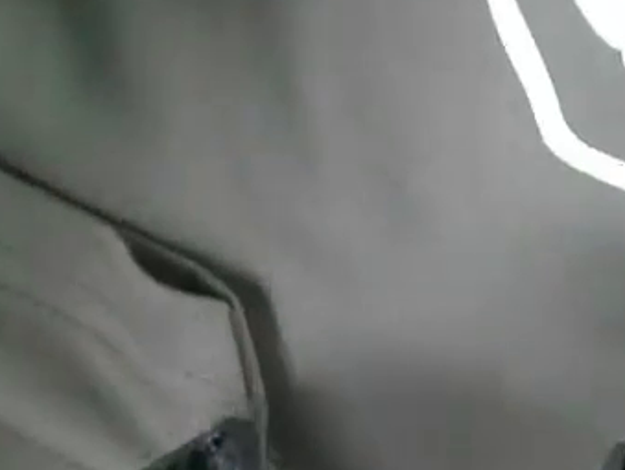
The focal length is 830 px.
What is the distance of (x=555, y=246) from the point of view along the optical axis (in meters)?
0.141

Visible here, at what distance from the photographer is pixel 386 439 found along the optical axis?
0.142 metres

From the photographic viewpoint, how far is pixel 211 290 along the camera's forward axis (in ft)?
0.447

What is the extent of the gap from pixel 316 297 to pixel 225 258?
1.6 centimetres

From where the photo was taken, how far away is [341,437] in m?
0.142

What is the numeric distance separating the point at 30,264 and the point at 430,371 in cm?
6.9

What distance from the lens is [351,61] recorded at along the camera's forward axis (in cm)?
13.9

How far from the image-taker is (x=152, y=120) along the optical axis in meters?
0.136

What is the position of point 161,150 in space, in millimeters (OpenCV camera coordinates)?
(-24, -14, 136)

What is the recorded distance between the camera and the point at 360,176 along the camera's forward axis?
0.137 meters

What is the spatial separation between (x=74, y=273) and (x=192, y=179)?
0.98 inches

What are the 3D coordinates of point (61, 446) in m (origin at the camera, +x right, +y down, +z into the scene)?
(-0.043, 0.036, 0.139)

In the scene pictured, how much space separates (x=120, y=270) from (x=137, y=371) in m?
0.017

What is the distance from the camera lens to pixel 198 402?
13.6cm

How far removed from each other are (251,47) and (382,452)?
7.2 cm

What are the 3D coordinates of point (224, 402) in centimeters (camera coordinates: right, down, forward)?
(-1.5, 2.8, 13.5)

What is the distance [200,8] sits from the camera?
0.452ft

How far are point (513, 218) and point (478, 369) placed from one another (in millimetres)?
26
